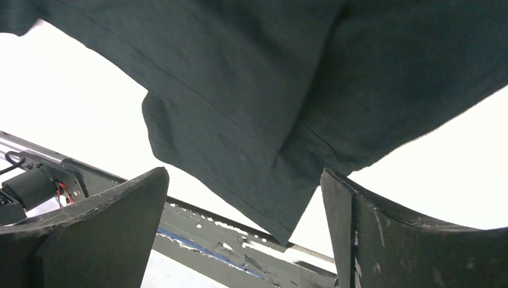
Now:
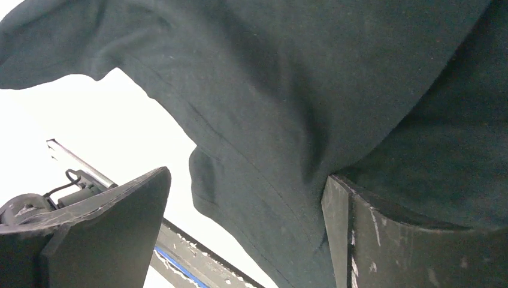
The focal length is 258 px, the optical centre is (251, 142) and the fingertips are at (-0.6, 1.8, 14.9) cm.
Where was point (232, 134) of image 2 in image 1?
[181, 71]
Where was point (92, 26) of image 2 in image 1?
out of view
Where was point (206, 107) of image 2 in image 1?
[150, 47]
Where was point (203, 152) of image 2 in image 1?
[155, 95]
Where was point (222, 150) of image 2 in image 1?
[173, 90]
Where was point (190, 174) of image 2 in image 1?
[145, 122]
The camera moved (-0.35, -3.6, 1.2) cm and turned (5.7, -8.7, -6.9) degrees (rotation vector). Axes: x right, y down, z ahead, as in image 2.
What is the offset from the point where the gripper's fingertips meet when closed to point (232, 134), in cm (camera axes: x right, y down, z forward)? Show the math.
In image 1: (181, 71)
Lens distortion: small
Corrected for the turn = (181, 71) rotated by (-5.7, 8.7, 6.9) degrees = (230, 94)
Shift in y = 94 − 134 = -40 px
Pixels from centre = 94 − 142 = -48 px
Depth = (focal length × move down − pixels from centre × move ahead) / shift = (258 × (-3.6) − (-48) × 1.2) / (-40) = (-928.8 − (-57.6)) / (-40) = -871.2 / (-40) = 21.8 cm
Right of the camera = (x − centre x) × depth / focal length = (232 − 251) × 21.8 / 258 = -1.6 cm
Down from the camera = (y − centre y) × depth / focal length = (134 − 142) × 21.8 / 258 = -0.7 cm
From the fingertips = (right, down, depth) − fingertips = (-1.6, -0.7, 21.8) − (-0.6, 1.8, 14.9) = (-1.0, -2.5, 6.9) cm
Between the fingers? no
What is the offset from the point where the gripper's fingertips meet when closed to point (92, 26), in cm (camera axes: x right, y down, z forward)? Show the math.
In image 1: out of view, so can't triangulate
Depth ≈ 27.9 cm
Right of the camera ≈ -17.4 cm
Down from the camera ≈ -12.7 cm
From the fingertips = (right, down, depth) − fingertips = (-17.4, -12.7, 27.9) − (-0.6, 1.8, 14.9) = (-16.8, -14.5, 13.0) cm
Between the fingers? no
